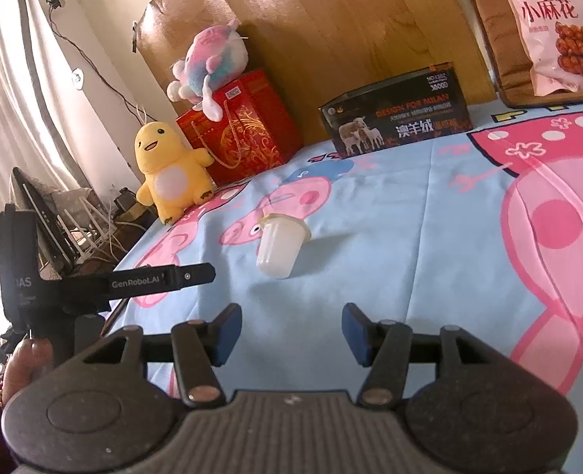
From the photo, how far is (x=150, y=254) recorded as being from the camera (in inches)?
20.32

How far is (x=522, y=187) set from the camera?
17.6 cm

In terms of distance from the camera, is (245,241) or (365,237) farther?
(245,241)

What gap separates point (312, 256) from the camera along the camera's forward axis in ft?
0.833

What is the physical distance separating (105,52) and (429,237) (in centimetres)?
106.6

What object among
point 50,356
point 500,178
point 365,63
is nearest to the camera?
point 50,356

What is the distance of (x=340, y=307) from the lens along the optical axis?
19.1 cm

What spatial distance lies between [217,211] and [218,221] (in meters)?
0.045

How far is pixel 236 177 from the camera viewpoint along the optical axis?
2.122 ft

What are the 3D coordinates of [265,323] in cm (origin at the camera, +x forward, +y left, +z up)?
(21.5, 1.9, -6.5)

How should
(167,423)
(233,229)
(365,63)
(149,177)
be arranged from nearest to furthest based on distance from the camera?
(167,423) < (233,229) < (365,63) < (149,177)

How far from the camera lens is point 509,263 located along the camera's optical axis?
14.1 centimetres

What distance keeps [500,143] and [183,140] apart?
1.980 ft

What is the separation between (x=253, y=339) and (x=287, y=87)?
0.535 metres

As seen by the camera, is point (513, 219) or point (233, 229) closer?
point (513, 219)

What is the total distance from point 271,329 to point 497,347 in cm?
15.2

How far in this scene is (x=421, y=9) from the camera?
344 millimetres

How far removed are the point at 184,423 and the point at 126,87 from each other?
1023 millimetres

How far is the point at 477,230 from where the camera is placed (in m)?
0.175

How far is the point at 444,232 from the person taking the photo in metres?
0.192

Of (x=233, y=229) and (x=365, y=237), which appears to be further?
(x=233, y=229)

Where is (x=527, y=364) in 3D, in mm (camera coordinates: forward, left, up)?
(95, -111, -60)

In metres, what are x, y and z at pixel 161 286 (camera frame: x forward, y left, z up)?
(0.195, 0.093, -0.036)
